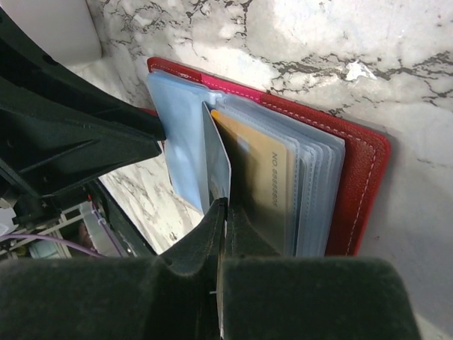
Want the card holder at (368, 149) closer to the image centre? Push it from which side, right or left?
=> right
To tow the card holder at (368, 149) toward the nearer side edge of the picture, do you pull it right?
=> yes
